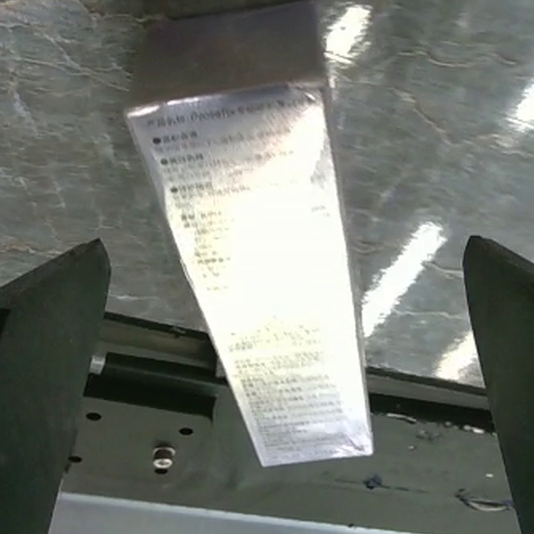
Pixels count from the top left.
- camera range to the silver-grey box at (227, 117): 13.3 centimetres
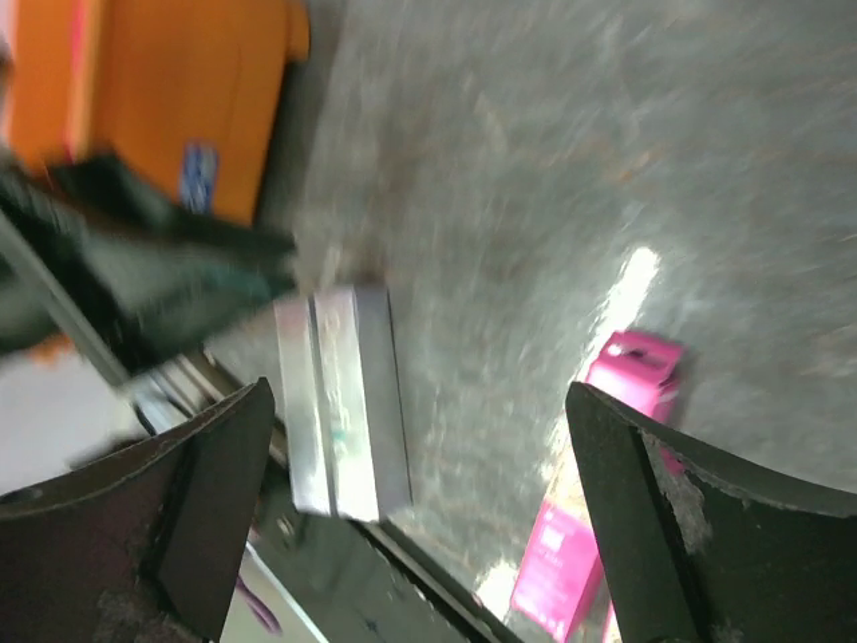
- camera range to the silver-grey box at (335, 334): 39.6 centimetres
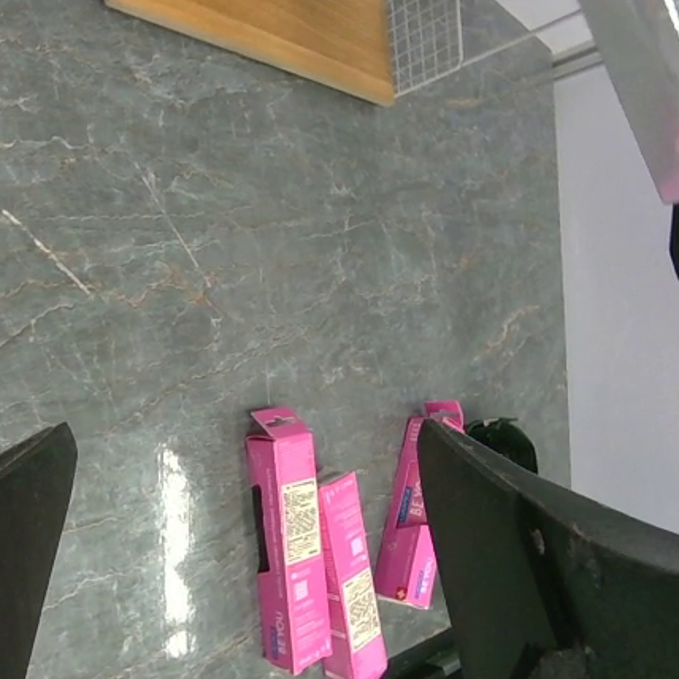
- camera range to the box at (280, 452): 41.5 centimetres
